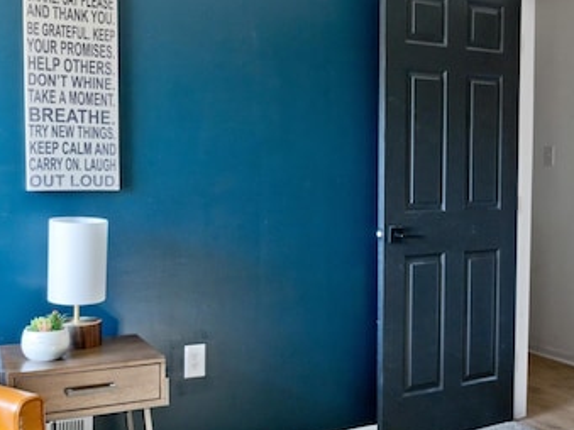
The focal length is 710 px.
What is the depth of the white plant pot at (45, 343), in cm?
213.9
